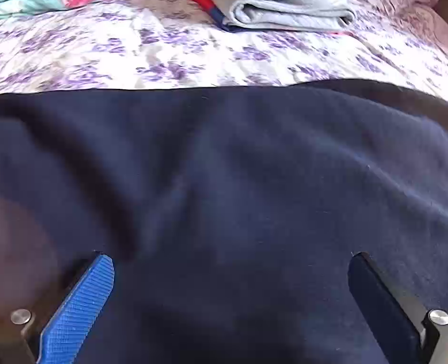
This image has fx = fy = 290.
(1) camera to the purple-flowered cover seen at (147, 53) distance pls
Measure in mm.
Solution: About 275 mm.
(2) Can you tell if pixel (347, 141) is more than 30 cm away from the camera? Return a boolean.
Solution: False
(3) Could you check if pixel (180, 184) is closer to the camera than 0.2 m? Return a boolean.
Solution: True
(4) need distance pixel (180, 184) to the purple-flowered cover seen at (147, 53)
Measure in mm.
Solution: About 207 mm.
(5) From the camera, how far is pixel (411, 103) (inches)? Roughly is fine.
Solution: About 7 in.
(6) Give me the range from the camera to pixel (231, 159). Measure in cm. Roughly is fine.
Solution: About 14 cm.
